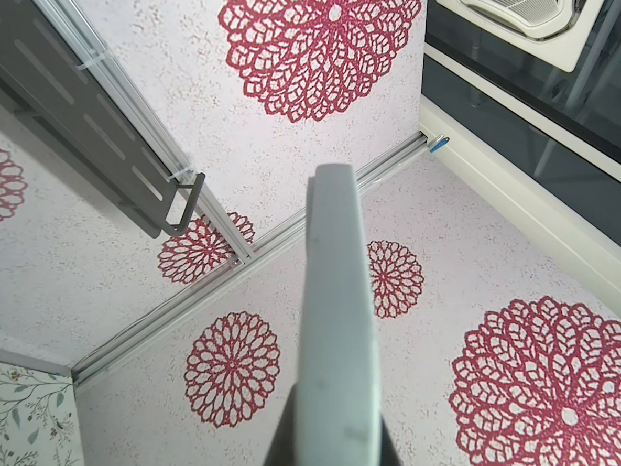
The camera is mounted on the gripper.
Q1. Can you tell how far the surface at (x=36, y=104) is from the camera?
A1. The surface at (x=36, y=104) sits about 339 mm away.

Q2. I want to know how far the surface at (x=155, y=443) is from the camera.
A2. Its depth is about 741 mm.

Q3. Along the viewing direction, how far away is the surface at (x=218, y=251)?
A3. 817 mm.

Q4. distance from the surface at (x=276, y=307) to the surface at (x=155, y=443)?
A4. Close to 324 mm.

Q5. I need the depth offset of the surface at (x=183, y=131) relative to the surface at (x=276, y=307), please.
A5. Estimated -250 mm.

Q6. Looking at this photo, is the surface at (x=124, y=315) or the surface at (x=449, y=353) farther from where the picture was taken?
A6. The surface at (x=124, y=315) is the farther one.

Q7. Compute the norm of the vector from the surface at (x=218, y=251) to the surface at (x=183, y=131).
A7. 318 mm

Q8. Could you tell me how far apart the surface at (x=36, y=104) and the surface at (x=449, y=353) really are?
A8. approx 713 mm

